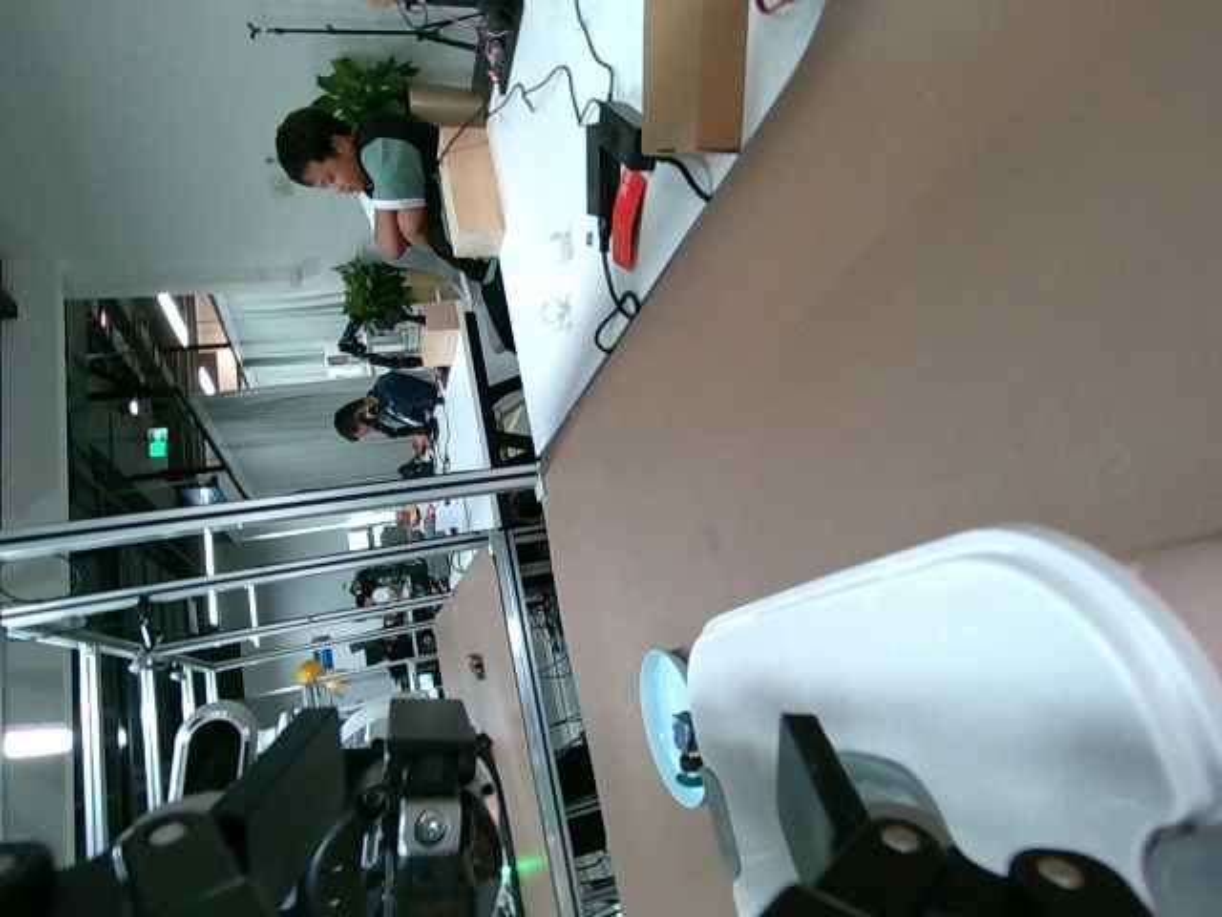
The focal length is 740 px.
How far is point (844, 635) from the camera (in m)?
0.312
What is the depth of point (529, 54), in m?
1.160
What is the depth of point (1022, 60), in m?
0.369
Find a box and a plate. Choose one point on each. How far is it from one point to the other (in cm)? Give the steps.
Box: pixel (694, 37), depth ≈ 59.3 cm
Plate: pixel (663, 673), depth ≈ 88.8 cm
Offset in the image plane ≈ 59.8 cm
Depth offset = 88.8 − 59.3 = 29.5 cm
Distance = √(offset in the image plane² + depth offset²) = √(59.8² + 29.5²) = 66.7 cm
